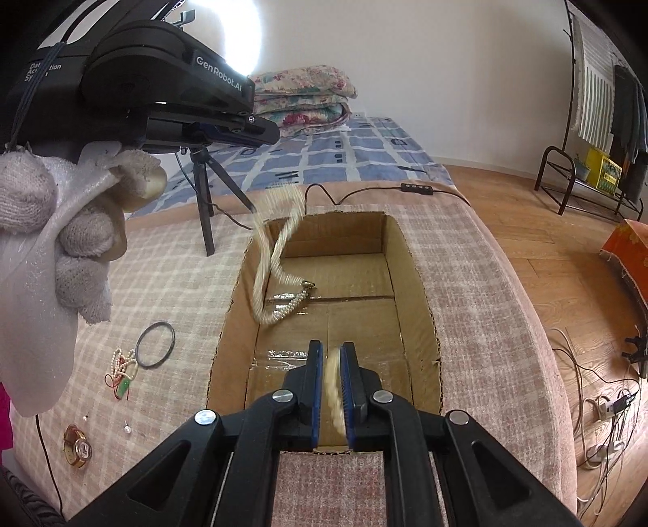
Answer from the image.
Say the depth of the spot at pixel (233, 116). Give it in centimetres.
11.9

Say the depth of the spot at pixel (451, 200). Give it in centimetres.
44.1

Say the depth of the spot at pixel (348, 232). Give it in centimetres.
32.1

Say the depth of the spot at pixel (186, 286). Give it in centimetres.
33.5

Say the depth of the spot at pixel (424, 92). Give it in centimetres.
109.9

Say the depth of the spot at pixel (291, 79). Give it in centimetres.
75.0

